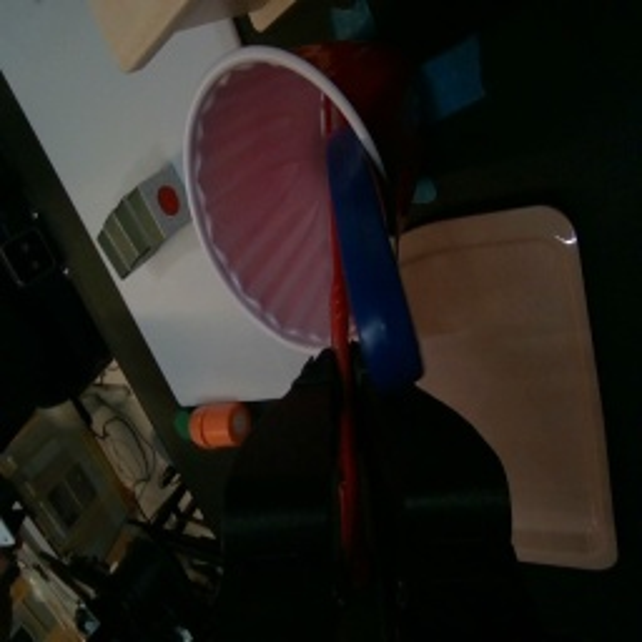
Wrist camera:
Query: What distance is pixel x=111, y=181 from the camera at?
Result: Approximately 37.6 cm.
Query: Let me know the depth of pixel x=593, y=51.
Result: Approximately 17.8 cm.
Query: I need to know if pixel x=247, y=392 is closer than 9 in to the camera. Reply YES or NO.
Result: NO.
